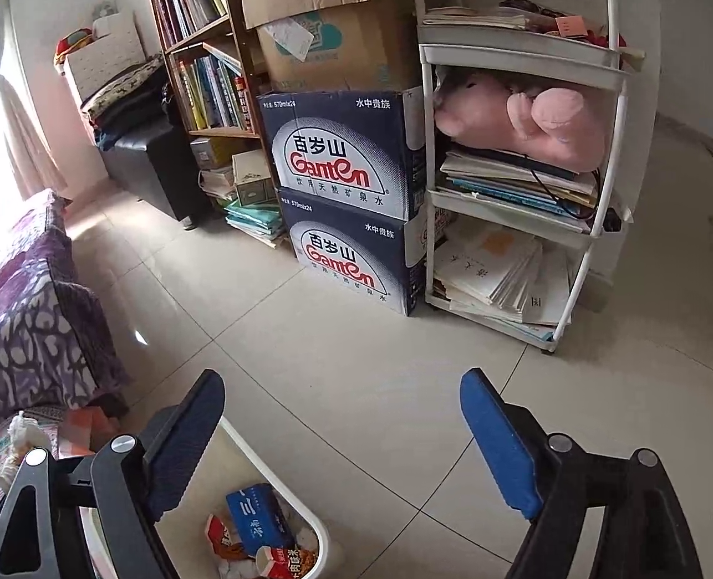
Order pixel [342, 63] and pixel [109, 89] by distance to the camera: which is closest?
Pixel [342, 63].
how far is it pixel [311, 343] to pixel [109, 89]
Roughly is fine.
163 centimeters.
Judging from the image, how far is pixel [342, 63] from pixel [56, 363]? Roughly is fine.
70 centimeters.
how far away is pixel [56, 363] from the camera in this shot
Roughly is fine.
40 centimeters.
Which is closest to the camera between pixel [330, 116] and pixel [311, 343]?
Pixel [330, 116].
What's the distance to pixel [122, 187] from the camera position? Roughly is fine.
175 centimeters.
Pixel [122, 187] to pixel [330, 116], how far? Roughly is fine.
192 centimeters.
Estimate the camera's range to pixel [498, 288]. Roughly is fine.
61 centimeters.
